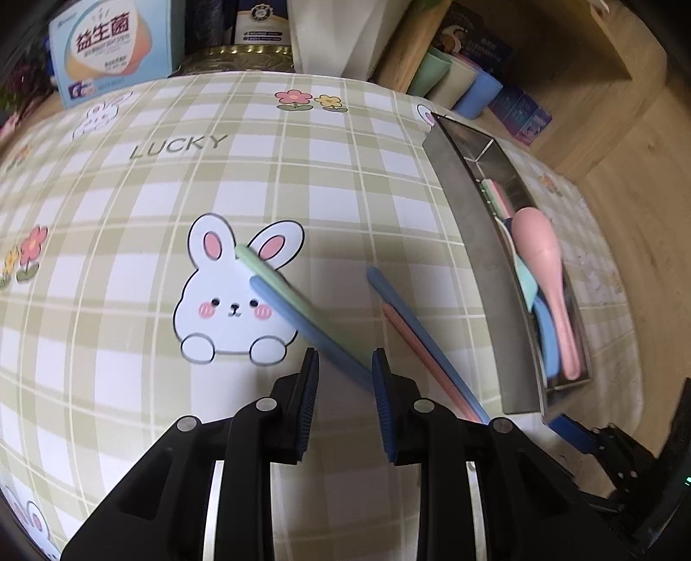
Roughly how far is pixel column 244, row 264 from pixel column 116, row 269 in the actual scene?
Answer: 8.9 centimetres
Pixel column 416, row 192 closer than pixel column 116, row 269? (yes/no)
Answer: no
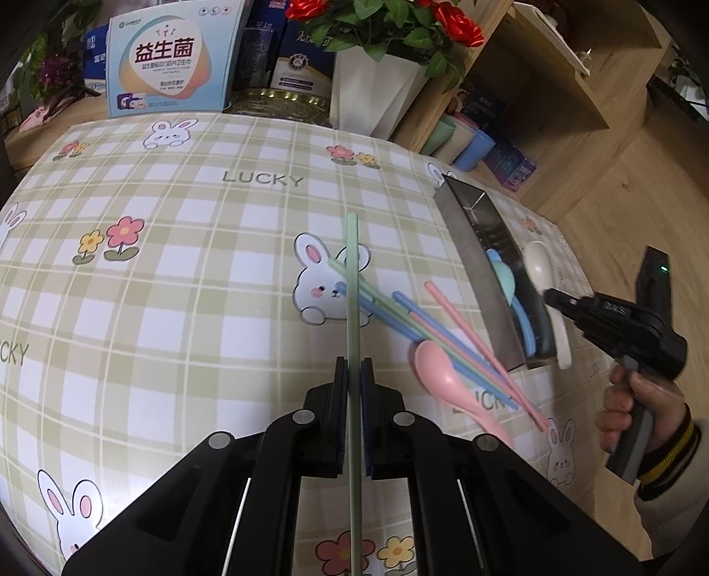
Roughly how far is pixel column 354, row 175 from pixel column 399, row 400 in the actual scene?
Answer: 31.6 centimetres
Pixel column 216, row 88 closer than pixel column 295, row 235? (yes/no)
Answer: no
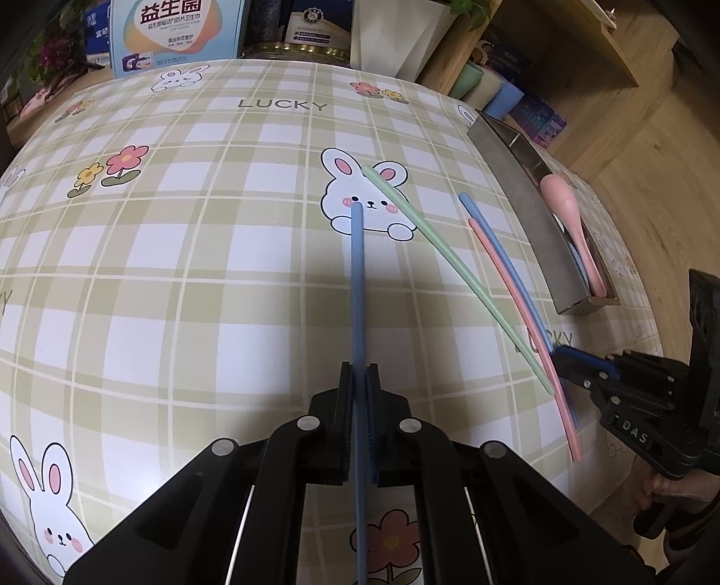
Roughly how far is pixel column 588, row 252 from pixel column 281, row 331 in the actual scene?
Answer: 30.8 centimetres
Pixel column 588, row 252 closer than pixel column 488, row 350? (yes/no)
Answer: no
